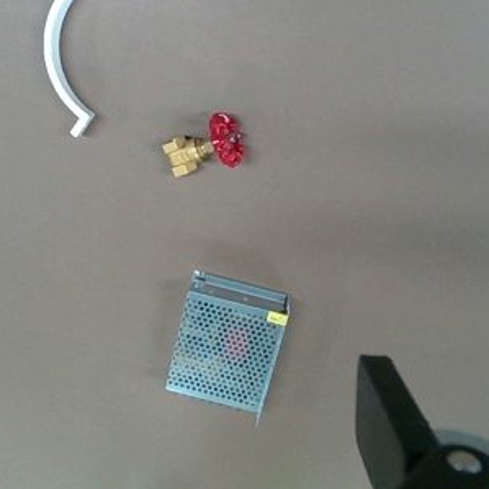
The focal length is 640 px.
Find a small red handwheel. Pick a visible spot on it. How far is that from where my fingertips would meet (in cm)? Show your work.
Where the fingertips would meet: pixel (169, 390), depth ≈ 16.4 cm
Small red handwheel: pixel (224, 128), depth ≈ 57.7 cm
Ahead = object depth - fingertip depth = 57.7 - 16.4 = 41.3 cm
Right of the fingertips ≈ 2.4 cm
Down from the fingertips ≈ -8.3 cm
Straight-line distance = sqrt(ahead^2 + right^2 + down^2) = sqrt(41.3^2 + 2.4^2 + (-8.3)^2) = 42.2 cm
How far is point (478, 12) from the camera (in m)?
0.574
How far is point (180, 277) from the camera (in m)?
0.648
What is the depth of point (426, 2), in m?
0.577
